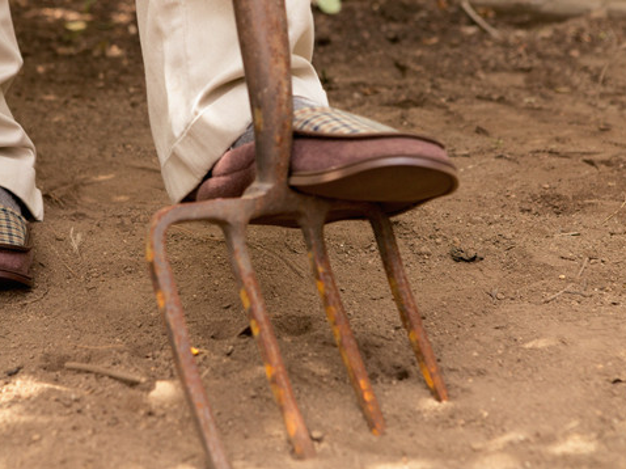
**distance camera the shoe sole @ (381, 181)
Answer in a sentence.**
The distance from the camera to the shoe sole @ (381, 181) is 4.0 feet.

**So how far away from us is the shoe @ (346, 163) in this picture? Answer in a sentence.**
The distance between the lens and the shoe @ (346, 163) is 4.0 feet.

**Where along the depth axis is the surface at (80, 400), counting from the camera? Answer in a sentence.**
Looking through the camera, the surface at (80, 400) is about 4.3 feet away.

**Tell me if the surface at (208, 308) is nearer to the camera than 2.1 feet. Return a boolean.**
False

